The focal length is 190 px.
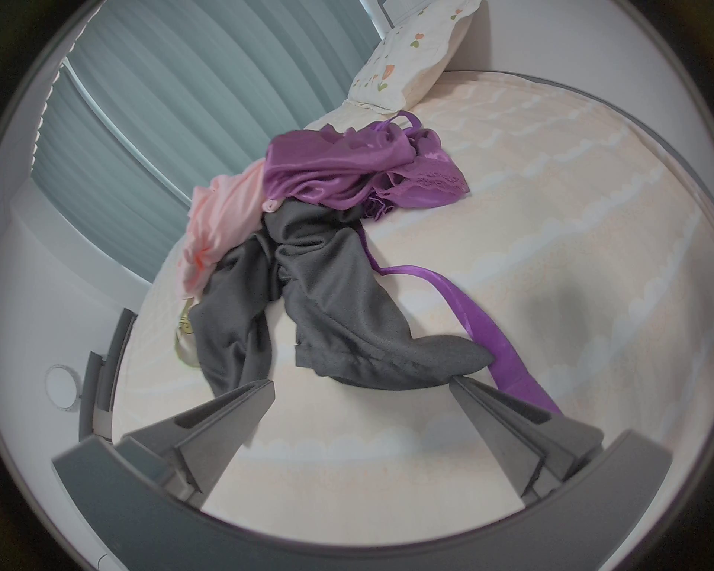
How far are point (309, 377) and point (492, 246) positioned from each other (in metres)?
0.158

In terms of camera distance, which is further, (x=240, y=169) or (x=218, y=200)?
(x=240, y=169)

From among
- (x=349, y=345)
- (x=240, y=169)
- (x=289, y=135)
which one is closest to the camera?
(x=349, y=345)

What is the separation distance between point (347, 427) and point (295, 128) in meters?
1.508

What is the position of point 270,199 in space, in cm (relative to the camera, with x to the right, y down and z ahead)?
(-7.4, -7.4, 15.0)

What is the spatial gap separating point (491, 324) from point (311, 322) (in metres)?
0.113

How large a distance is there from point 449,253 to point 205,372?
0.249m

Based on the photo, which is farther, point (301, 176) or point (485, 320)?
point (301, 176)

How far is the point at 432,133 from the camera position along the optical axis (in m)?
0.161

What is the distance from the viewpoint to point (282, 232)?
147 mm

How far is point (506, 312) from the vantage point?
3.55 inches

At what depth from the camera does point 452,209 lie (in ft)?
0.470

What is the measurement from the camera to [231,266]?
6.52 inches

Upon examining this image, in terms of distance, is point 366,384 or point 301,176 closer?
point 366,384

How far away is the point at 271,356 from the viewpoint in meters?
0.152

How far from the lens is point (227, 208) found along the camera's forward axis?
0.514 ft

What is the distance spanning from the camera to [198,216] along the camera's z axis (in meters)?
0.148

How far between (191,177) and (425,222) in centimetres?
180.8

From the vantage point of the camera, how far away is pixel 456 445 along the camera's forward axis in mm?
72

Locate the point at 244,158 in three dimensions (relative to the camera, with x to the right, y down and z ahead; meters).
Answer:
(-0.799, -0.914, 1.103)

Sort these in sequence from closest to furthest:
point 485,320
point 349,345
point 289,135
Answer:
point 485,320, point 349,345, point 289,135

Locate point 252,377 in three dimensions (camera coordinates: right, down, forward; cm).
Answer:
(-8.5, 7.5, 13.7)

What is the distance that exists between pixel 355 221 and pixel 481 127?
0.233m
